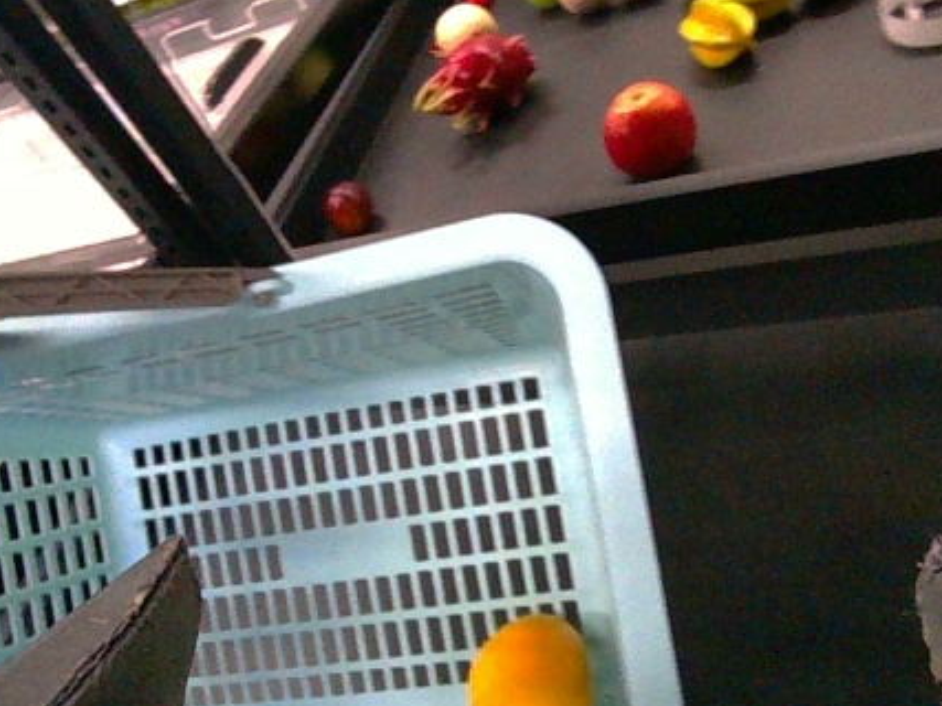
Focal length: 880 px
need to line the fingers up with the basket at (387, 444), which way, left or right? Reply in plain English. To reach the basket at (387, 444), the hand has to go left.
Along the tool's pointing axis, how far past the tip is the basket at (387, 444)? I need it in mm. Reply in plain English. Projected onto the approach axis, the distance from the fingertips to the basket at (387, 444) comes to 364 millimetres.
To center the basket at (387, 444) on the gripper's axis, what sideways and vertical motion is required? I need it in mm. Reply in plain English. Aligning the claw with the basket at (387, 444) in the gripper's frame takes 56 millimetres left and 244 millimetres down.
